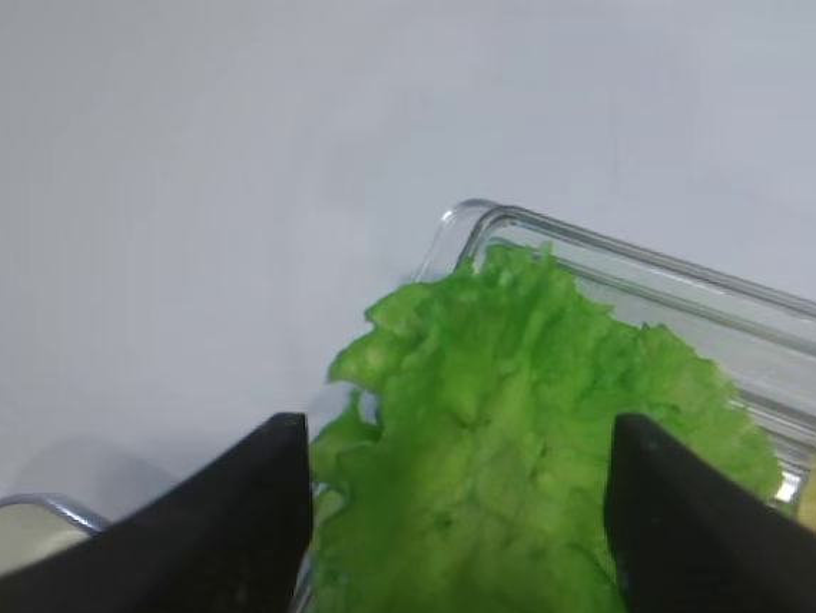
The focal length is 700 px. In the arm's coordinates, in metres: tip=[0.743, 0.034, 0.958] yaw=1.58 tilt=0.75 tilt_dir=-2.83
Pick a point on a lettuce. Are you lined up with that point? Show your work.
Lettuce: at (464, 572)
Going straight down, the gripper lands at: (519, 494)
Gap right in the image ≈ -0.014 m
Gap up in the image ≈ -0.018 m
Image right, in the arm's axes = (cos(yaw), sin(yaw)) = (cos(1.58), sin(1.58)) = (-0.009, 1.000)
Image up, in the arm's axes = (-sin(yaw), cos(yaw)) = (-1.000, -0.009)
Move = gap right × image right + gap up × image up = -0.014 × (-0.009, 1.000) + (-0.018) × (-1.000, -0.009) = (0.018, -0.014) m
New position = tip + move = (0.743, 0.034) + (0.018, -0.014) = (0.761, 0.020) m
Distance to move = √(0.018² + (-0.014)²) = 0.023 m
Lined up (within 0.02 m)? 0.023 ≥ 0.02, so no
